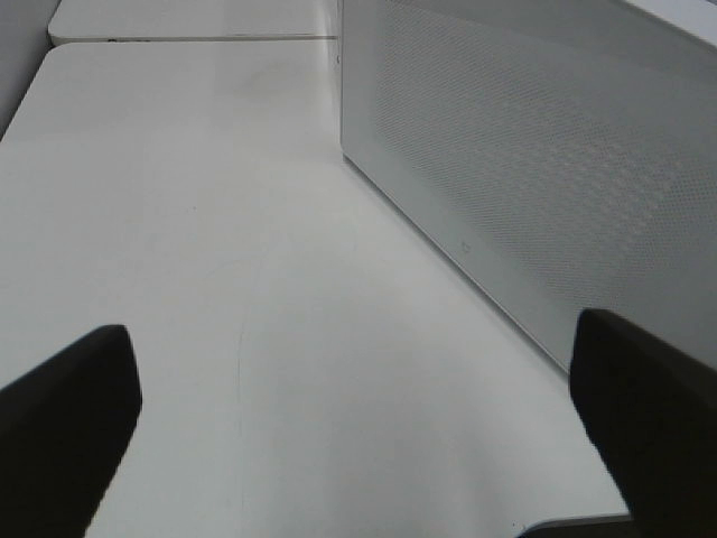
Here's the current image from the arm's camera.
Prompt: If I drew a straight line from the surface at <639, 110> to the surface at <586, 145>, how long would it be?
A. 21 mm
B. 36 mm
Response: B. 36 mm

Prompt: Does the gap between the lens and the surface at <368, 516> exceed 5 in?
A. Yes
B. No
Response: A. Yes

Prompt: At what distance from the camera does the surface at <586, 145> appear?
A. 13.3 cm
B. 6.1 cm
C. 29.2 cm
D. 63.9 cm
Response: C. 29.2 cm

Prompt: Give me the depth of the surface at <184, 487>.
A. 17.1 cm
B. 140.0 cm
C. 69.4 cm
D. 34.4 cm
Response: D. 34.4 cm

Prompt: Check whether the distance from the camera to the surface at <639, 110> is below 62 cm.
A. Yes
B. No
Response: A. Yes

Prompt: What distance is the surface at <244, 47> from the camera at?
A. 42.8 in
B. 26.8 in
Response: B. 26.8 in

